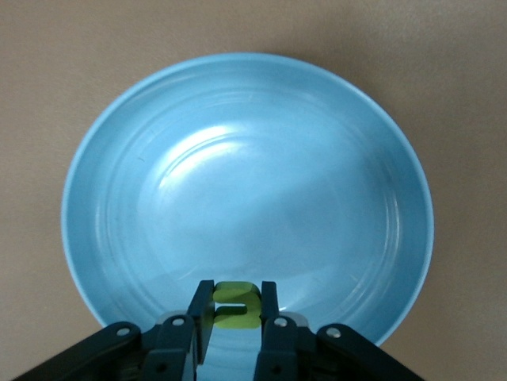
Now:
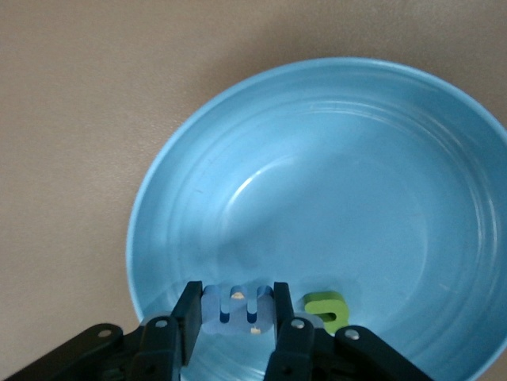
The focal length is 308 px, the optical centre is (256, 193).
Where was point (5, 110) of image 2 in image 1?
out of view
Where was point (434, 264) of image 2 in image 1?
[347, 256]
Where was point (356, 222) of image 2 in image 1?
[282, 209]
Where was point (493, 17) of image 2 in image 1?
[423, 42]
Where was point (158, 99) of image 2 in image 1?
[111, 66]
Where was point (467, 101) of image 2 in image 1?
[381, 112]
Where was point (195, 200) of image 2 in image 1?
[136, 167]
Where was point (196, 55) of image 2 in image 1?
[151, 30]
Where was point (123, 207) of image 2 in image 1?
[69, 164]
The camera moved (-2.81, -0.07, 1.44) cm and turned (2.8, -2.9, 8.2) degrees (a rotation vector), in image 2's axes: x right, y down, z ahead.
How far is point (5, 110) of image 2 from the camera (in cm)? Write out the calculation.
Match in image 1: out of view, so can't triangulate
Depth by eye: about 16.1 cm
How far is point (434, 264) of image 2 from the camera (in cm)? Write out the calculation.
Match in image 1: (347, 256)
Lens distortion: small
Without the rotation = (347, 256) rotated by (-2.8, 2.9, -8.2) degrees = (375, 258)
Disparity in x = 375 - 434 = -59 px
Pixels from centre = 375 - 256 = 119 px
Depth = (focal length * move right - pixels from centre * move ahead) / disparity = (308 * (-2.81) - 119 * 1.44) / (-59) = (-865.48 - 171.36) / (-59) = -1036.84 / (-59) = 17.6 cm
